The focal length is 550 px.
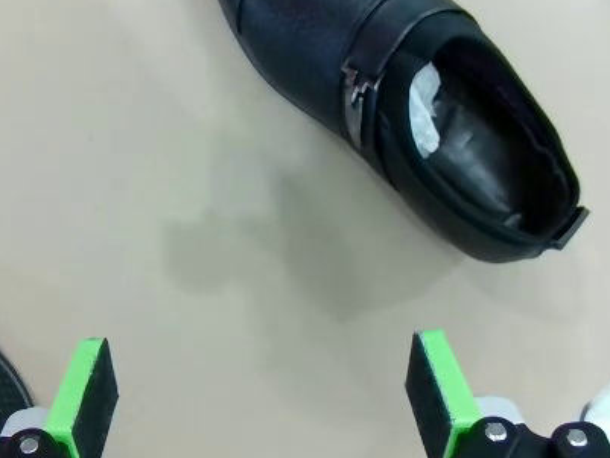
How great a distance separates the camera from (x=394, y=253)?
328 millimetres

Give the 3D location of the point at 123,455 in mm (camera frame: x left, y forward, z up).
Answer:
(113, 322, -147)

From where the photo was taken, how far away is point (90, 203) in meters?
0.306

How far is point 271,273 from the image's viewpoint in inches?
12.65

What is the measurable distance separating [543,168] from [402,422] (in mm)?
182

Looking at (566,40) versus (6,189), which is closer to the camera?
(6,189)

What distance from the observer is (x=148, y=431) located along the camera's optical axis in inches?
12.70

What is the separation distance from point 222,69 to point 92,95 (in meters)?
0.079

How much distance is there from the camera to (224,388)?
0.325m

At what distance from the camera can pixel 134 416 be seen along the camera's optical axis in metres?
0.321

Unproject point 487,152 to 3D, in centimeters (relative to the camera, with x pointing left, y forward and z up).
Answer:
(-9.7, 28.1, 3.9)

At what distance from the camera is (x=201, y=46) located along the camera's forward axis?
304 mm

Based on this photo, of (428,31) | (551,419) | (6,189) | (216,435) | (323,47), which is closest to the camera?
(428,31)

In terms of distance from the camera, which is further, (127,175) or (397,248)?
(397,248)

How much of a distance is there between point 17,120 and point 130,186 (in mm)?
82

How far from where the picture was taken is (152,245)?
0.312m

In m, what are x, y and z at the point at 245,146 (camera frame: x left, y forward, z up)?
(0.034, 0.313, 0.047)

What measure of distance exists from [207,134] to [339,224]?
3.64 inches

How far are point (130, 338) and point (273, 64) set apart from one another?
0.179 metres

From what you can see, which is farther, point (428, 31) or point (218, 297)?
point (218, 297)

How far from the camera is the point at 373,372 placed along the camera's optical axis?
334mm

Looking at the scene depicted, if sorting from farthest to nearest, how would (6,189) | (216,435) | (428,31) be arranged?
(216,435), (6,189), (428,31)

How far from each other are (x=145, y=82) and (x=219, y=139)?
5.5 cm
